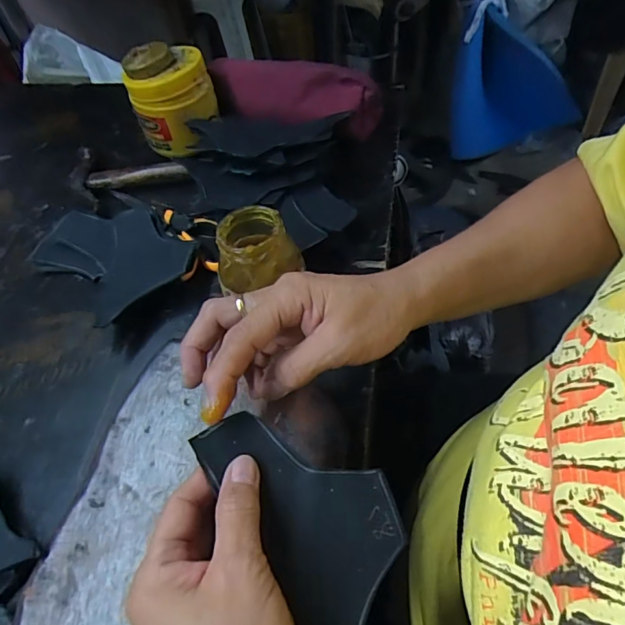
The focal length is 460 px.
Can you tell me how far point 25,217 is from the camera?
53.7cm

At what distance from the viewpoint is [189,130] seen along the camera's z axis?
0.525 meters

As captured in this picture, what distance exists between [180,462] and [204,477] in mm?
82

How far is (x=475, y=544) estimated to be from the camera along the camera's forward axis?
0.252 metres

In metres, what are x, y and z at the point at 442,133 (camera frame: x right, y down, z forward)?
(0.553, -0.760, 1.962)

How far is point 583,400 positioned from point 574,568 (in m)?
0.068

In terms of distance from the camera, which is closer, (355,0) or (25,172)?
(25,172)

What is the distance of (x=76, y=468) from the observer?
1.121 feet

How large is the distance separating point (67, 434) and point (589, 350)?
14.24 inches

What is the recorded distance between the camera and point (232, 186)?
1.499ft

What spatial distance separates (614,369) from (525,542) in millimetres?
100

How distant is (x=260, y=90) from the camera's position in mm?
544

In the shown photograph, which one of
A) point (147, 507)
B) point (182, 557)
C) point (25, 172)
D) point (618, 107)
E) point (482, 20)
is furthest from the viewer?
point (618, 107)

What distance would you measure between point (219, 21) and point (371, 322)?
5.639 feet

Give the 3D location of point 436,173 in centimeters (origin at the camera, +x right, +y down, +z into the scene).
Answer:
(43.3, -48.5, 160.8)

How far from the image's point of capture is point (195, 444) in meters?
0.245

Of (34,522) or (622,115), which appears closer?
(34,522)

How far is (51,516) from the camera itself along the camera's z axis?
0.321m

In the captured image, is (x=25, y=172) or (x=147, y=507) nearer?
(x=147, y=507)

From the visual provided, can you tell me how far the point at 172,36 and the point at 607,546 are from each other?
5.985ft

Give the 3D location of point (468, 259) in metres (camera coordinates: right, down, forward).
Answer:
(0.101, -0.034, 0.298)

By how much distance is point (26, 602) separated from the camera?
0.887ft

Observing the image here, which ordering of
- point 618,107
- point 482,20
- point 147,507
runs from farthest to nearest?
point 618,107
point 482,20
point 147,507
